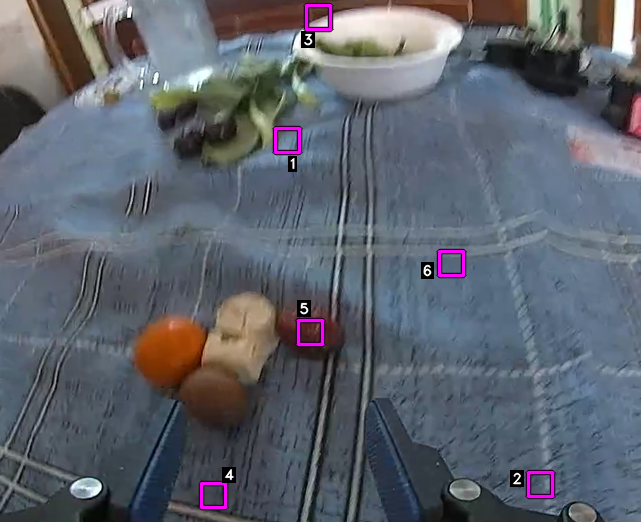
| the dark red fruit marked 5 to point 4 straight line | 7 cm |
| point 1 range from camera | 30 cm |
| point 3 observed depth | 91 cm |
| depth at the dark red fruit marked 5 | 17 cm |
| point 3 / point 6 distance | 94 cm |
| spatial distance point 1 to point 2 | 27 cm |
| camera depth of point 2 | 12 cm |
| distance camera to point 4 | 13 cm |
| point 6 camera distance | 20 cm |
